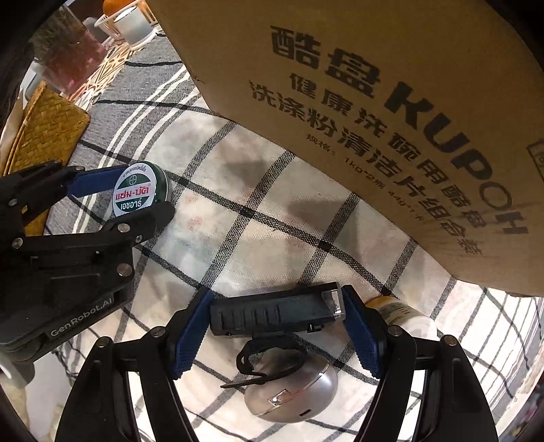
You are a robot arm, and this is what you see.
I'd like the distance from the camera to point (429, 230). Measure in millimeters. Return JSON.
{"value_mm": 90}

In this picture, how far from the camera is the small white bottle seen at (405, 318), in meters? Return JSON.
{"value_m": 0.082}

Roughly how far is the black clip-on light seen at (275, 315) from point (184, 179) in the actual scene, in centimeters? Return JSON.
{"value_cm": 10.8}

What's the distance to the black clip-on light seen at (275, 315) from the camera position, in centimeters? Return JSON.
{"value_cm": 9.7}

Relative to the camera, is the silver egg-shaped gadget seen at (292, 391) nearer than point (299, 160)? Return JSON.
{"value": true}

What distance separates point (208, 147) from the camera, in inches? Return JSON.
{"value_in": 5.3}

